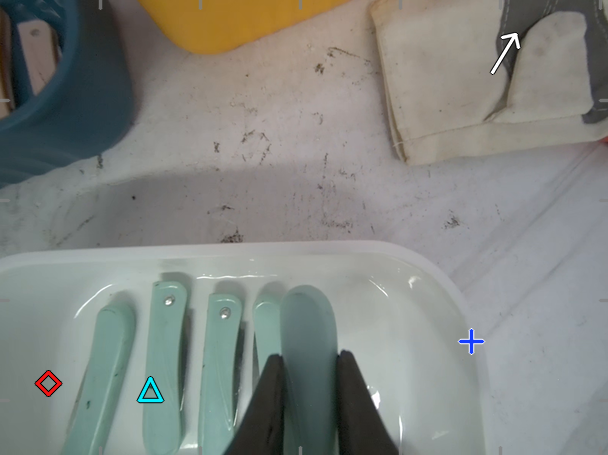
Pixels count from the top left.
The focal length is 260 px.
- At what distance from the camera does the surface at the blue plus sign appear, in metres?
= 0.111
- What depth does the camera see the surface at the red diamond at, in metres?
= 0.171
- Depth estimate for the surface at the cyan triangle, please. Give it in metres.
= 0.169
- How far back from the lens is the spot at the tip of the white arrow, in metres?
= 0.178
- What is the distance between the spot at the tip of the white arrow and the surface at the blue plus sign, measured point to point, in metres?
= 0.203
